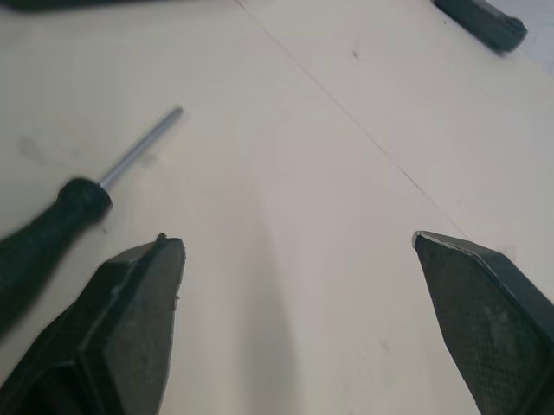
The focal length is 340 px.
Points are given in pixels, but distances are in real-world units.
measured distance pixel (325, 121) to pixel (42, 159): 0.170m
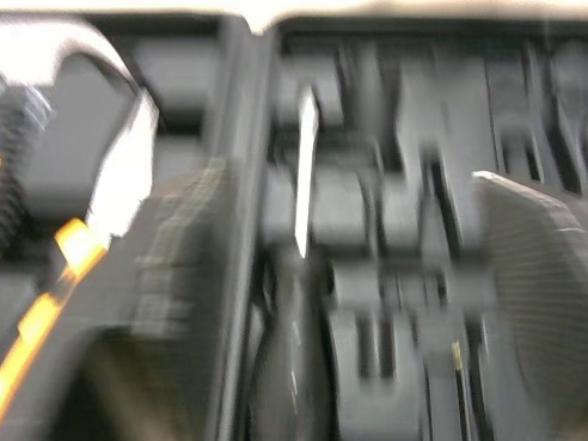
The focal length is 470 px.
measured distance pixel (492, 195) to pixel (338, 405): 0.091m
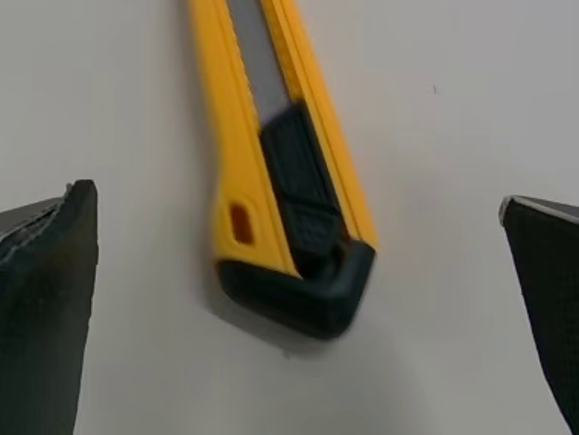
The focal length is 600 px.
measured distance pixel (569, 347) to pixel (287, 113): 0.097m
